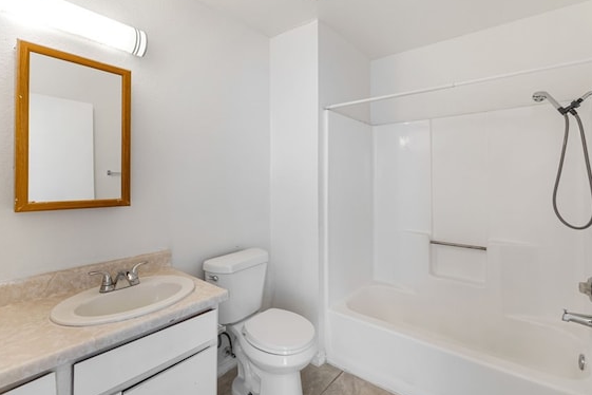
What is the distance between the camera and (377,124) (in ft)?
8.49

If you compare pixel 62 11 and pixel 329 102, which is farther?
pixel 329 102

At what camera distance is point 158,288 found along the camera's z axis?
1413mm

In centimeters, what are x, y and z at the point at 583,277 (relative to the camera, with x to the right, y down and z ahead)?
(179, 49, 166)

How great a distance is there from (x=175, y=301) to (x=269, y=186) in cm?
124

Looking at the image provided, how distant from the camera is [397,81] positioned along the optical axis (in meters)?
2.46

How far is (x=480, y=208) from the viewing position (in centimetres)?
203

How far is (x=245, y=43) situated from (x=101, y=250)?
1620mm

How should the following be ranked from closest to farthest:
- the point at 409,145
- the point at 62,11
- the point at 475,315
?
the point at 62,11 → the point at 475,315 → the point at 409,145

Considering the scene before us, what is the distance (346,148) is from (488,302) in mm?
1537

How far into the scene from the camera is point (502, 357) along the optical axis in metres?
1.80

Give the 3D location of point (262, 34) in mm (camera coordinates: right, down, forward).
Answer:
(-254, -1262, 2163)

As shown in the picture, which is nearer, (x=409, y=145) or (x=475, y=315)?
(x=475, y=315)

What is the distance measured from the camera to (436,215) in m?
2.24

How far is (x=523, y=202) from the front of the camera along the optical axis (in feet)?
6.11

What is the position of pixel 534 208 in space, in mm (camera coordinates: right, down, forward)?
(1627, 75, 1827)

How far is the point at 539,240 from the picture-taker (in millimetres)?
1814

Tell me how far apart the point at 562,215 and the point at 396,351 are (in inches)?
54.7

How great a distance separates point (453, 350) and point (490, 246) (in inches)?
35.2

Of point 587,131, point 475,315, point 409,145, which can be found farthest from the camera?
point 409,145

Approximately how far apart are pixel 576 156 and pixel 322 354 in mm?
2124

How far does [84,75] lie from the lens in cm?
133

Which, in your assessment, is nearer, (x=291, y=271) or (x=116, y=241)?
(x=116, y=241)
